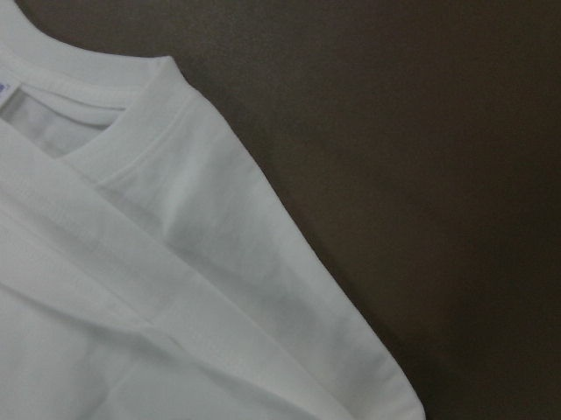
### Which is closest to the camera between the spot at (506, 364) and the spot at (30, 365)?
the spot at (506, 364)

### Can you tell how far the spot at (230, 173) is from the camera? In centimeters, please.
18.2 cm

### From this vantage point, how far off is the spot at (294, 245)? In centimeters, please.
17.4 cm

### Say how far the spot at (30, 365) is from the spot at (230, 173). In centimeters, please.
12.9 cm

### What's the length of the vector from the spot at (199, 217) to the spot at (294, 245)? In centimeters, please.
4.5 cm

